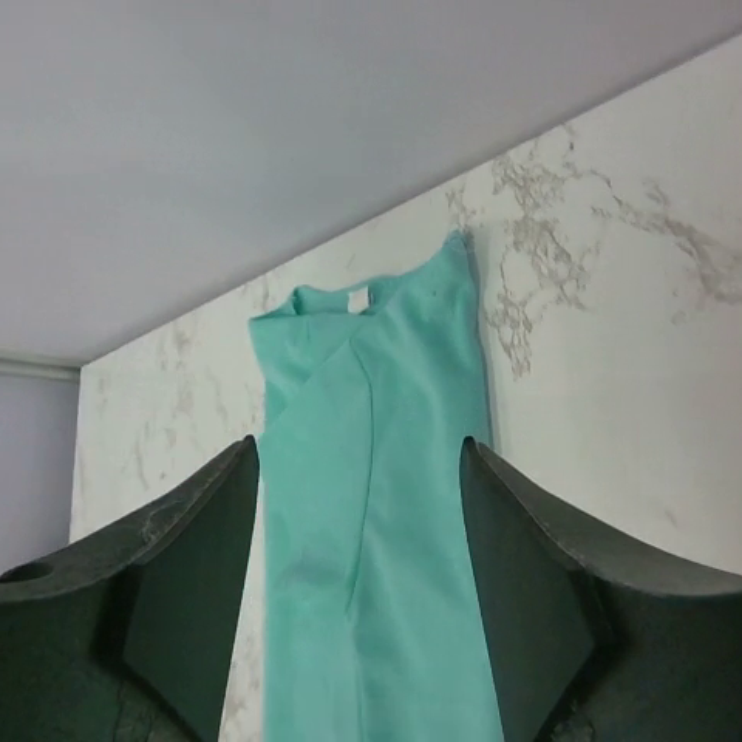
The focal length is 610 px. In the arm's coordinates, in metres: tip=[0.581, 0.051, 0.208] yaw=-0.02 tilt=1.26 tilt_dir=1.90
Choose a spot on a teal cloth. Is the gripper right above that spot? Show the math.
Teal cloth: at (376, 653)
Going straight down, the gripper lands at: (657, 483)
Offset right in the image ≈ -0.189 m
Offset up in the image ≈ -0.100 m
Image right, in the arm's axes = (cos(yaw), sin(yaw)) = (cos(-0.02), sin(-0.02)) = (1.000, -0.020)
Image up, in the arm's axes = (-sin(yaw), cos(yaw)) = (0.020, 1.000)
Move = offset right × image right + offset up × image up = -0.189 × (1.000, -0.020) + (-0.100) × (0.020, 1.000) = (-0.191, -0.096) m
Target = tip + move = (0.581, 0.051) + (-0.191, -0.096) = (0.390, -0.045) m
Length of the move = √((-0.191)² + (-0.096)²) = 0.214 m
Lined up (within 0.02 m)? 0.214 ≥ 0.02, so no
